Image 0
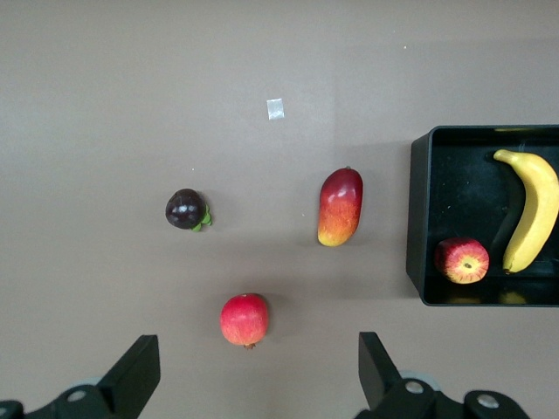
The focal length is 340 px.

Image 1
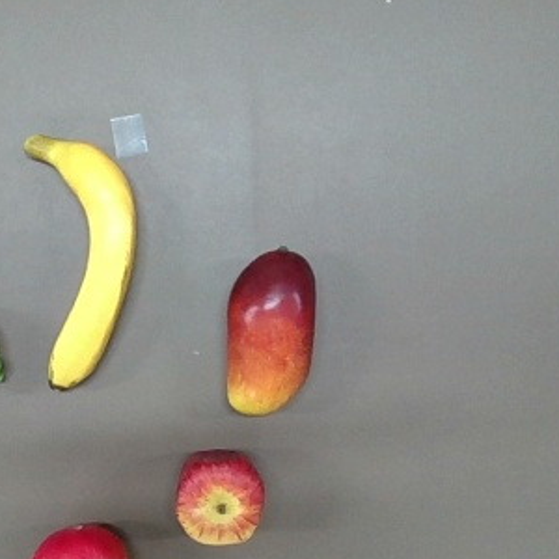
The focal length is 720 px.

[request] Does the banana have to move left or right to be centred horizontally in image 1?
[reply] right
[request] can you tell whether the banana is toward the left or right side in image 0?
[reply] right
